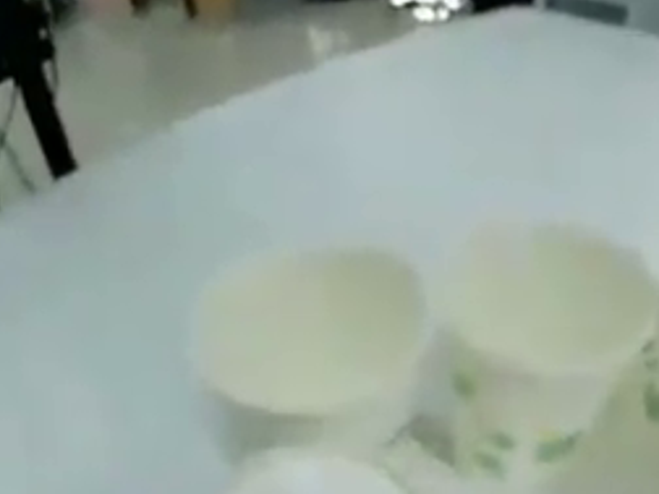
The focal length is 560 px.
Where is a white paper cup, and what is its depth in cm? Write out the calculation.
Position in the image: (309, 338)
Opposite edges: (194, 354), (422, 350)
Span in pixels = √((422 − 194)² + (354 − 350)²) = 228 px
Actual span ≈ 6.5 cm
Distance from the camera = focal length × actual span ÷ span in pixels = 560 × 6.5 ÷ 228 = 16.0 cm
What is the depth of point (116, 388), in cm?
26.8
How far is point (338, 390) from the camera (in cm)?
14.4
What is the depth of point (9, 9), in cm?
47.8
